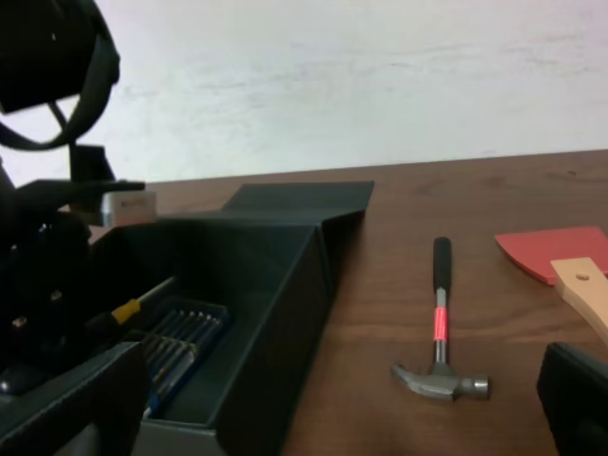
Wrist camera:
Query: Looking at the image, is the hammer situated on the gripper's left or right?
Result: right
Query: Distance, please: fingertips to the cream handle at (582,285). [millimetres] Leave out the unit.
Result: 296
Query: How far in front of the tool tip does the hammer sit along the approach axis, ignoring sideways offset? [millimetres] Leave out the unit.
Result: 129
